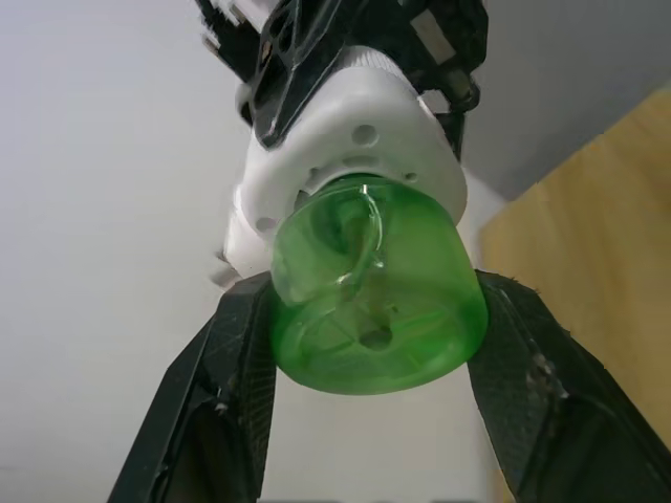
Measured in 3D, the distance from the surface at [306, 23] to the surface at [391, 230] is 2.3 in.
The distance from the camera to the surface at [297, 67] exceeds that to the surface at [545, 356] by 1.2 in.
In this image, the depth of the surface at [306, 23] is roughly 3.9 in.
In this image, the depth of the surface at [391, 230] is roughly 3.1 in.
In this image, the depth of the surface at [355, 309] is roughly 2.9 in.
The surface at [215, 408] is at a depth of 2.4 in.
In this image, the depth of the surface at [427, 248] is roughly 3.0 in.
